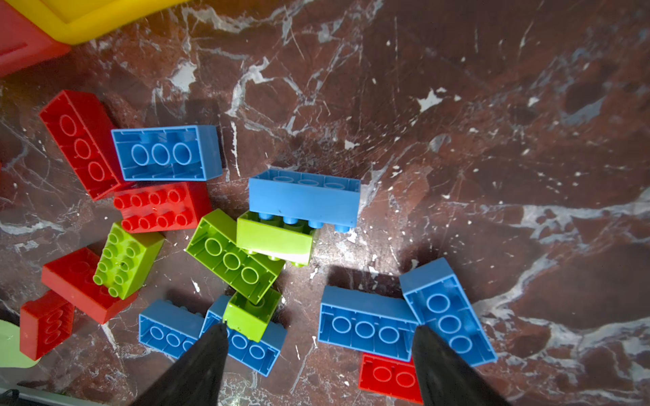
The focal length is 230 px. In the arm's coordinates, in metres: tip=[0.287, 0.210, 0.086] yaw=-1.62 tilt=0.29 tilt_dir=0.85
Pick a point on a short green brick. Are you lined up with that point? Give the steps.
Short green brick: at (247, 316)
Going straight down, the gripper lands at: (338, 246)
Offset right in the picture ~ -0.060 m
Offset up in the picture ~ -0.043 m
Picture right, in the arm's axes = (cos(yaw), sin(yaw)) = (cos(-1.62), sin(-1.62)) = (-0.049, -0.999)
Picture up, in the arm's axes = (-sin(yaw), cos(yaw)) = (0.999, -0.049)
Move = offset right * picture right + offset up * picture up = -0.060 * (-0.049, -0.999) + (-0.043) * (0.999, -0.049) = (-0.040, 0.062) m
New position = tip + move = (0.287, 0.210) + (-0.040, 0.062) = (0.247, 0.272) m
Length of the move = sqrt((-0.040)**2 + 0.062**2) = 0.074 m
Lined up (within 0.02 m)? 0.074 >= 0.02, so no
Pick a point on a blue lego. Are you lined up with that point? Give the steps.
Blue lego: at (319, 199)
Going straight down, the gripper lands at: (338, 246)
Offset right in the picture ~ -0.007 m
Offset up in the picture ~ 0.042 m
Picture right, in the arm's axes = (cos(yaw), sin(yaw)) = (cos(-1.62), sin(-1.62)) = (-0.049, -0.999)
Picture up, in the arm's axes = (-sin(yaw), cos(yaw)) = (0.999, -0.049)
Move = offset right * picture right + offset up * picture up = -0.007 * (-0.049, -0.999) + 0.042 * (0.999, -0.049) = (0.042, 0.005) m
New position = tip + move = (0.287, 0.210) + (0.042, 0.005) = (0.329, 0.215) m
Length of the move = sqrt(0.042**2 + 0.005**2) = 0.042 m
Lined up (within 0.02 m)? 0.042 >= 0.02, so no
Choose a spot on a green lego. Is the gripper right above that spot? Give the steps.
Green lego: at (129, 252)
Going straight down, the gripper lands at: (338, 246)
Offset right in the picture ~ -0.162 m
Offset up in the picture ~ -0.011 m
Picture right, in the arm's axes = (cos(yaw), sin(yaw)) = (cos(-1.62), sin(-1.62)) = (-0.049, -0.999)
Picture up, in the arm's axes = (-sin(yaw), cos(yaw)) = (0.999, -0.049)
Move = offset right * picture right + offset up * picture up = -0.162 * (-0.049, -0.999) + (-0.011) * (0.999, -0.049) = (-0.003, 0.162) m
New position = tip + move = (0.287, 0.210) + (-0.003, 0.162) = (0.284, 0.372) m
Length of the move = sqrt((-0.003)**2 + 0.162**2) = 0.162 m
Lined up (within 0.02 m)? 0.162 >= 0.02, so no
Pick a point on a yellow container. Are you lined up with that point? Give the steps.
Yellow container: at (73, 21)
Going straight down, the gripper lands at: (338, 246)
Offset right in the picture ~ -0.137 m
Offset up in the picture ~ 0.127 m
Picture right, in the arm's axes = (cos(yaw), sin(yaw)) = (cos(-1.62), sin(-1.62)) = (-0.049, -0.999)
Picture up, in the arm's axes = (-sin(yaw), cos(yaw)) = (0.999, -0.049)
Move = offset right * picture right + offset up * picture up = -0.137 * (-0.049, -0.999) + 0.127 * (0.999, -0.049) = (0.134, 0.131) m
New position = tip + move = (0.287, 0.210) + (0.134, 0.131) = (0.421, 0.341) m
Length of the move = sqrt(0.134**2 + 0.131**2) = 0.187 m
Lined up (within 0.02 m)? 0.187 >= 0.02, so no
